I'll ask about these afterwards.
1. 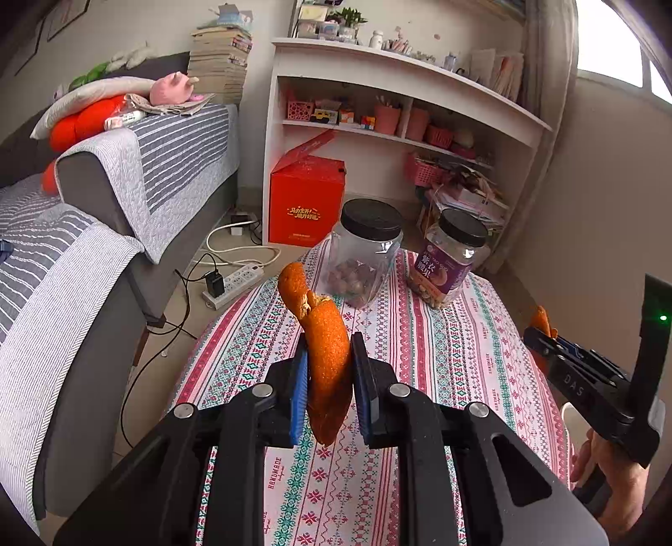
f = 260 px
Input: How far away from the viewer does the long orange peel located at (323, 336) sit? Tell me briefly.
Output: Around 105 millimeters.
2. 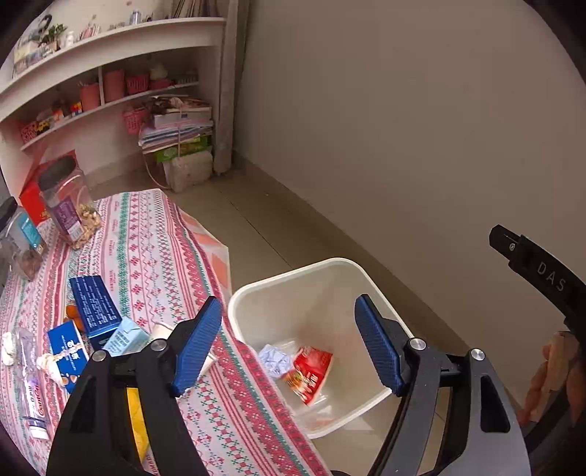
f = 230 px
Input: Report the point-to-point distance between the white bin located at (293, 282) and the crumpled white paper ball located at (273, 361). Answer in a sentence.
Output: That's roughly 199 millimeters.
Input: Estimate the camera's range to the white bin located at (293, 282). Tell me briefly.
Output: Around 346 millimeters.
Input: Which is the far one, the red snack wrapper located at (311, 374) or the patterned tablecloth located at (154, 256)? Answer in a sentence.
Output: The red snack wrapper sits farther back.
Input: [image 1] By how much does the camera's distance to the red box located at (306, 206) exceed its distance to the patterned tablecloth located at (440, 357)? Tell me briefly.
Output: 523 millimeters farther.
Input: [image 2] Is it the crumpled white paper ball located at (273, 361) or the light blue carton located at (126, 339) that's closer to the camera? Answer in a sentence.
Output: The nearer one is the light blue carton.
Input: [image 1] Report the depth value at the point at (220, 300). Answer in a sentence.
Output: It's 707 millimeters away.
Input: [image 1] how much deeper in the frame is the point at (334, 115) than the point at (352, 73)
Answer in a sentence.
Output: The point at (334, 115) sits 315 millimeters further back.
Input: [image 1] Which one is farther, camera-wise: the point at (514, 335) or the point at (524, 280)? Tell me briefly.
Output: The point at (524, 280), I'd say.
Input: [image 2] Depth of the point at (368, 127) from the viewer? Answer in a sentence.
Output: The point at (368, 127) sits about 486 millimeters away.
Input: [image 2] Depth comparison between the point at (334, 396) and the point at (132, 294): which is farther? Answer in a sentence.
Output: That would be the point at (334, 396).
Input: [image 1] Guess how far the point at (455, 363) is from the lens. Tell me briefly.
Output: Maybe 374 millimeters.
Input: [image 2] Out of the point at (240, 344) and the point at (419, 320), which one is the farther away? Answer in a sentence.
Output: The point at (419, 320) is deeper.
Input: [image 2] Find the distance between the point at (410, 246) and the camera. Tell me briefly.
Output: Roughly 518 millimeters from the viewpoint.
